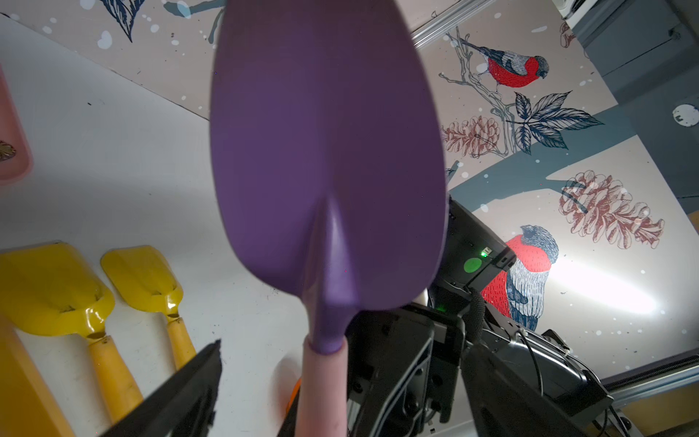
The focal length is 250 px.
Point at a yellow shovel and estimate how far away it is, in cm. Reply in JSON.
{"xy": [137, 269], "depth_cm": 28.8}
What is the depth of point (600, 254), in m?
0.636
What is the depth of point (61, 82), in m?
0.320
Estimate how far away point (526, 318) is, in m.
0.677
